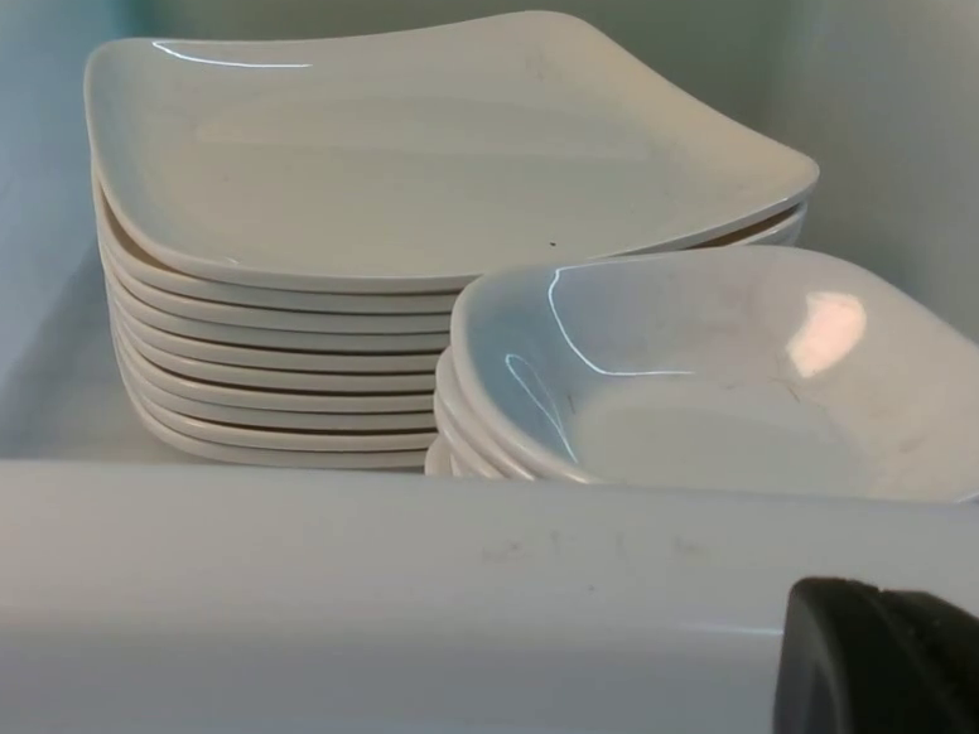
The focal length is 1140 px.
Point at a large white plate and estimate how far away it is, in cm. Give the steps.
Location: (413, 160)
Edges: (99, 178), (758, 133)
Span in the image = sqrt((758 - 99)**2 + (178 - 133)**2) = 661 px
Physical span ~ 24.7 cm
Depth = focal length * physical span / span in the image = 1140 * 24.7 / 661 = 42.6 cm
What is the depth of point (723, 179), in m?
0.420
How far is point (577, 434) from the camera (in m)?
0.297
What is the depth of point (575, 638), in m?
0.132
